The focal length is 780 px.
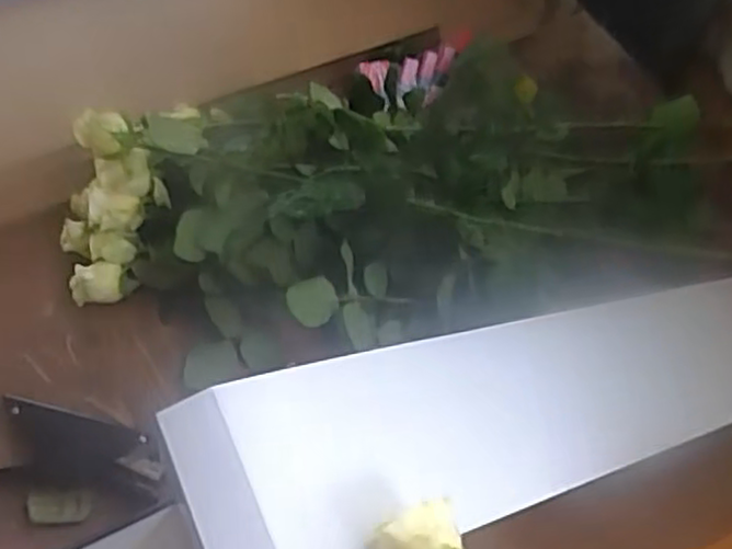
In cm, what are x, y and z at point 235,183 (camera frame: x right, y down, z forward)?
(-11.4, -7.9, 66.7)

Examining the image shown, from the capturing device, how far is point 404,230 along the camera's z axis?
704mm

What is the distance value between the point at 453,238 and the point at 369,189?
8.9 centimetres

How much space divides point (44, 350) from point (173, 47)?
0.427 meters

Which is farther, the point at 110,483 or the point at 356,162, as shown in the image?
the point at 356,162

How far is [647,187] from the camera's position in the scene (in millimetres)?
767

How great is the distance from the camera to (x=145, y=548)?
566mm

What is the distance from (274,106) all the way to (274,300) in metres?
0.184

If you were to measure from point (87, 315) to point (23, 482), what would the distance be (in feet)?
0.509

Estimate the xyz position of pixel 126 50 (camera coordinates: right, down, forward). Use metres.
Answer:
(-0.287, -0.268, 0.920)

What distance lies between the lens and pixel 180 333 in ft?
2.274

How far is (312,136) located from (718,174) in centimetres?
39.0

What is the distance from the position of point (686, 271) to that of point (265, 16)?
0.539 metres

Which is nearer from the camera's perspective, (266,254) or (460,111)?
(266,254)

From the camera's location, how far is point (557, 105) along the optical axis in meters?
0.887

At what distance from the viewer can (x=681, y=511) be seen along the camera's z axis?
642 millimetres

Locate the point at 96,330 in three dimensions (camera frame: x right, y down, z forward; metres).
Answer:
(-0.241, 0.050, 0.683)

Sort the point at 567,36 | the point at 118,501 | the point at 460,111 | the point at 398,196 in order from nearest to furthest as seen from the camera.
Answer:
1. the point at 118,501
2. the point at 398,196
3. the point at 460,111
4. the point at 567,36

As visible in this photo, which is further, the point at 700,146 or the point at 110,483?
the point at 700,146

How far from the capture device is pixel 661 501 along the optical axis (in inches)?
25.36

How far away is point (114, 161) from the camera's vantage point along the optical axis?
2.171 ft

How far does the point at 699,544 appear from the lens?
0.634 m

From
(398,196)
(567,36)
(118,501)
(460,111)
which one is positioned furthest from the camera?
(567,36)
